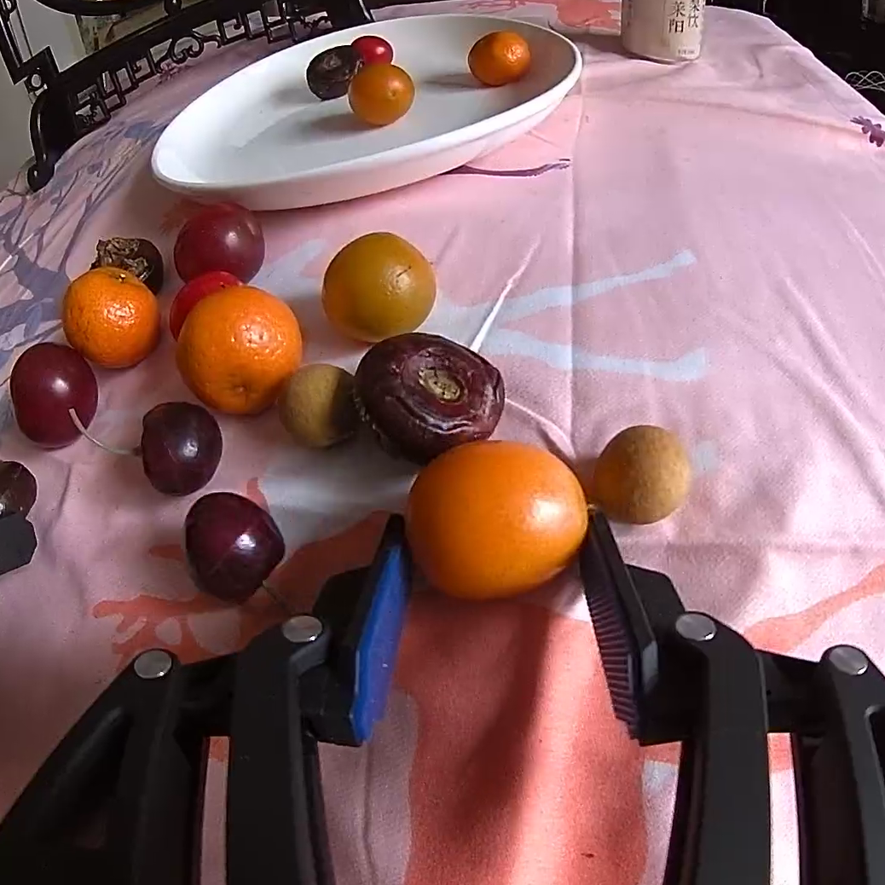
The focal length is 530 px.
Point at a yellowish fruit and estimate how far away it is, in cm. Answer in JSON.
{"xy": [643, 472], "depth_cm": 11.8}
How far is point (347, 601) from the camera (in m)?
0.09
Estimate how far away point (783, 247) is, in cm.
19.0
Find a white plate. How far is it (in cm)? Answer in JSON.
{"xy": [254, 141], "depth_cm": 27.3}
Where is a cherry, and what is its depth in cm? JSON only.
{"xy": [235, 546], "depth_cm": 11.2}
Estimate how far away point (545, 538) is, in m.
0.10
